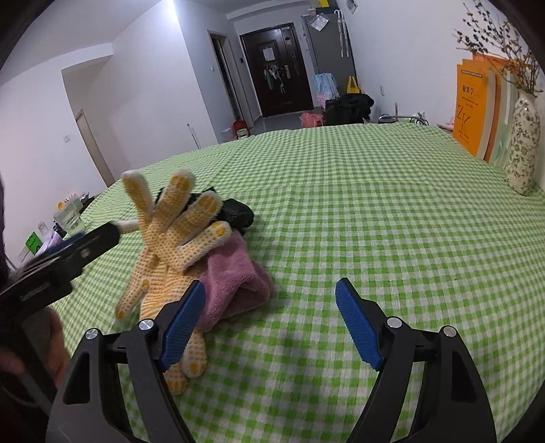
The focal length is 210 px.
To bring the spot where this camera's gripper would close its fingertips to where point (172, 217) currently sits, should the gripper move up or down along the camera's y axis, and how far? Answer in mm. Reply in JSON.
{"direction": "up", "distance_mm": 44}

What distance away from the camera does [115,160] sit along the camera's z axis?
3.079m

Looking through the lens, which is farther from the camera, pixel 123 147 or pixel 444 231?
pixel 123 147

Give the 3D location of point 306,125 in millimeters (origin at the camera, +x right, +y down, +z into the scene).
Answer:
(412, -1169, 2241)

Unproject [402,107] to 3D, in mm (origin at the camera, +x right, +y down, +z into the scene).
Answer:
(834, -751, 986)

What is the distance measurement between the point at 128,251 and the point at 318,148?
0.412 meters

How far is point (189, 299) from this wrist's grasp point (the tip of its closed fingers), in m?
0.055

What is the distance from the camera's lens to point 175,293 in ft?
0.539

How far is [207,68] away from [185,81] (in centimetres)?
46.8

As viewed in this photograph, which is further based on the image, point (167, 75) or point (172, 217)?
point (167, 75)

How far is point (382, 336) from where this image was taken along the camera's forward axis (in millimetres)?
66

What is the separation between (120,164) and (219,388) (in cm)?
435.9

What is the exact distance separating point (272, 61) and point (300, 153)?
4478 mm

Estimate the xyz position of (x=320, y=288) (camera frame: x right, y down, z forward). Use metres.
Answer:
(0.044, 0.055, 0.176)

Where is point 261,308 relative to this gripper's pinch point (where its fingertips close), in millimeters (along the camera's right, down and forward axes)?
(-9, 36, 45)

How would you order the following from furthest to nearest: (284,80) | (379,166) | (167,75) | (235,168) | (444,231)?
1. (284,80)
2. (167,75)
3. (235,168)
4. (379,166)
5. (444,231)

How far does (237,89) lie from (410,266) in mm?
4065

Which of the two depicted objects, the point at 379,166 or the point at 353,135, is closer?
the point at 379,166

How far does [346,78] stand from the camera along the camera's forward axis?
2.147 meters

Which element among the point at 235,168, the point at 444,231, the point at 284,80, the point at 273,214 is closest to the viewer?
the point at 444,231

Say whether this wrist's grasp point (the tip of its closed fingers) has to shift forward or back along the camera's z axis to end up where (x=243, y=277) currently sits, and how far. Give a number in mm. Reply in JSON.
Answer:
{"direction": "forward", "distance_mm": 22}

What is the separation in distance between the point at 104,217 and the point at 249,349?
1.865 ft

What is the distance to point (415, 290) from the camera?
14.5 centimetres

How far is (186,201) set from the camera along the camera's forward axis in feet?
0.597

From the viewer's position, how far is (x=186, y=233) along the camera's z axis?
188mm

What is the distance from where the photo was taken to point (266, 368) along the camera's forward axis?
0.431ft

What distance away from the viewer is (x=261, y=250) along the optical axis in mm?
228
